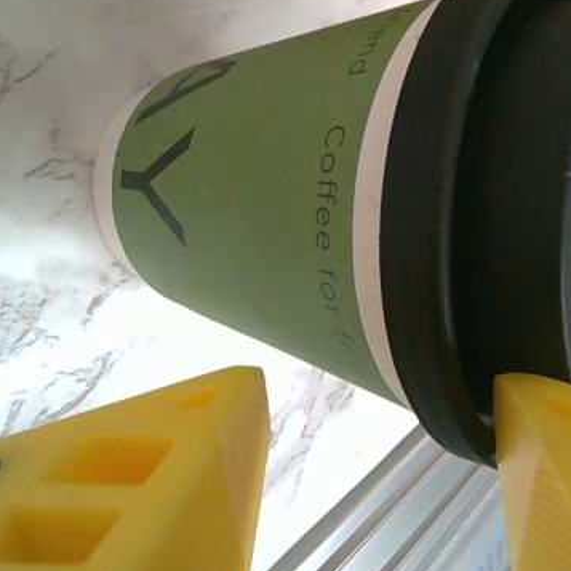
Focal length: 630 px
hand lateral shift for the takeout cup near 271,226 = 1.9 centimetres left
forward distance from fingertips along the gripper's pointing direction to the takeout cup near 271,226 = 2.0 centimetres
